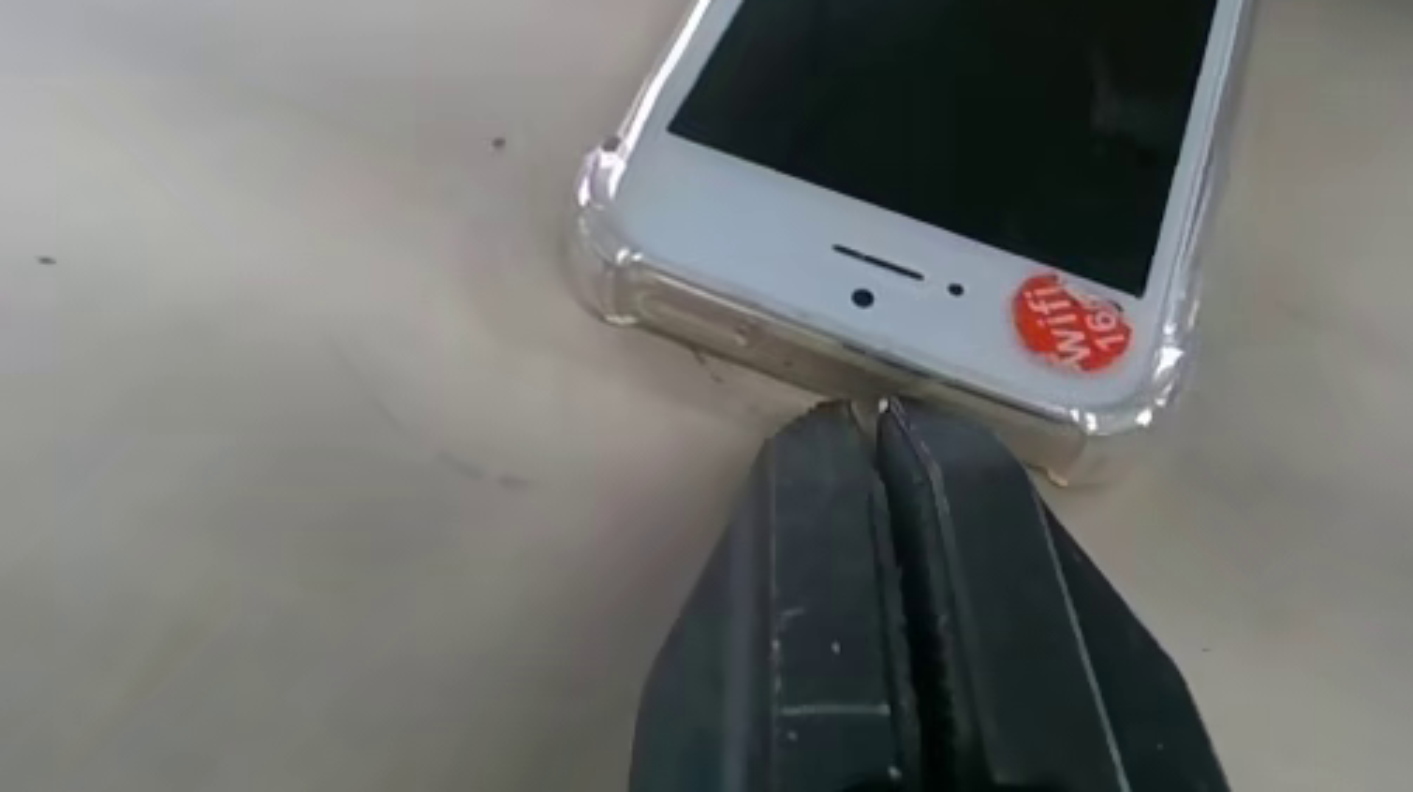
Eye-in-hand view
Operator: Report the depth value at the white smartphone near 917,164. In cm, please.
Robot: 11.3 cm
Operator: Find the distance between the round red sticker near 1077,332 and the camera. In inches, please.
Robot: 4.2 in
